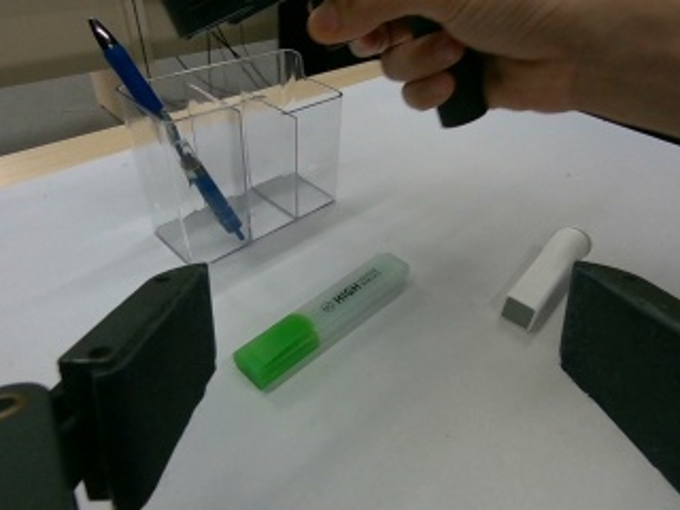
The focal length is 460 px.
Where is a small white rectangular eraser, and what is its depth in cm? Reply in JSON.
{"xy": [566, 249], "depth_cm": 29.8}
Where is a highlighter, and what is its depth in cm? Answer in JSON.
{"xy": [311, 330], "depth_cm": 24.6}
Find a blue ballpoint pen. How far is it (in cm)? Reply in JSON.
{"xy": [115, 56], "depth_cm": 24.8}
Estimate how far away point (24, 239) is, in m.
0.307
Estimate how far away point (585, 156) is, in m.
0.455
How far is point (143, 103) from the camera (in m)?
0.261
